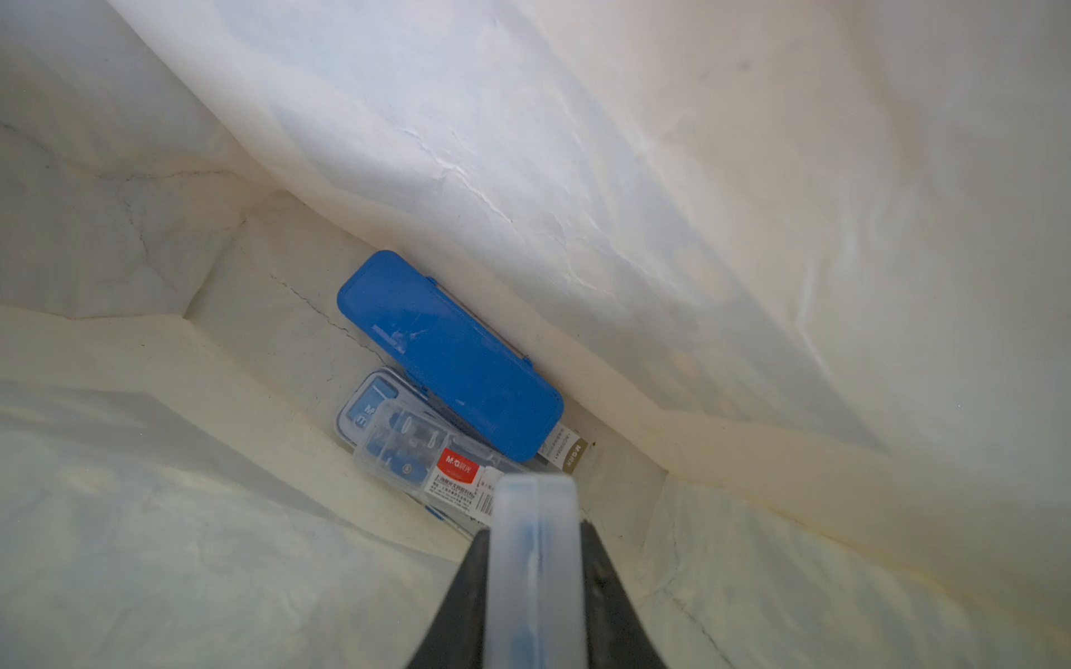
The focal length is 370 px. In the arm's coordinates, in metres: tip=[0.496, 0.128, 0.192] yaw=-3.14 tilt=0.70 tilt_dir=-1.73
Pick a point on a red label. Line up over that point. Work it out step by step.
Red label: pixel (458, 466)
Spot straight below the gripper: (536, 545)
Gap right in the image ≈ -0.028 m
Gap up in the image ≈ 0.005 m
Image right, in the arm's axes = (cos(yaw), sin(yaw)) = (cos(-3.14), sin(-3.14)) = (-1.000, -0.002)
Image up, in the arm's axes = (-sin(yaw), cos(yaw)) = (0.002, -1.000)
Move = gap right · image right + gap up · image up = -0.028 · (-1.000, -0.002) + 0.005 · (0.002, -1.000) = (0.028, -0.005) m
New position = tip + move = (0.496, 0.128) + (0.028, -0.005) = (0.524, 0.123) m
Length of the move = √(0.028² + (-0.005)²) = 0.028 m
Already lined up (within 0.02 m)? 0.028 ≥ 0.02, so no
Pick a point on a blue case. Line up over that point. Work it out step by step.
Blue case: pixel (451, 359)
Spot straight below the gripper: (536, 545)
Gap right in the image ≈ -0.035 m
Gap up in the image ≈ 0.064 m
Image right, in the arm's axes = (cos(yaw), sin(yaw)) = (cos(-3.14), sin(-3.14)) = (-1.000, -0.002)
Image up, in the arm's axes = (-sin(yaw), cos(yaw)) = (0.002, -1.000)
Move = gap right · image right + gap up · image up = -0.035 · (-1.000, -0.002) + 0.064 · (0.002, -1.000) = (0.035, -0.064) m
New position = tip + move = (0.496, 0.128) + (0.035, -0.064) = (0.531, 0.064) m
Length of the move = √(0.035² + (-0.064)²) = 0.073 m
Already lined up (within 0.02 m)? 0.073 ≥ 0.02, so no
